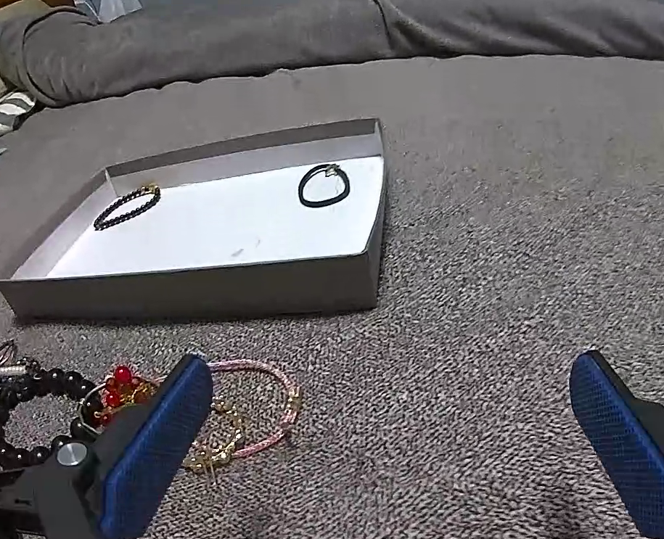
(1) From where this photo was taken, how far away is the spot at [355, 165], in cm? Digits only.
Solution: 36.9
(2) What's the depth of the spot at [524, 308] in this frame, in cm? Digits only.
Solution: 20.6
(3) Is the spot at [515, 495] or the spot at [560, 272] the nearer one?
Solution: spot at [515, 495]
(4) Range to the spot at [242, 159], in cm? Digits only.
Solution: 39.5
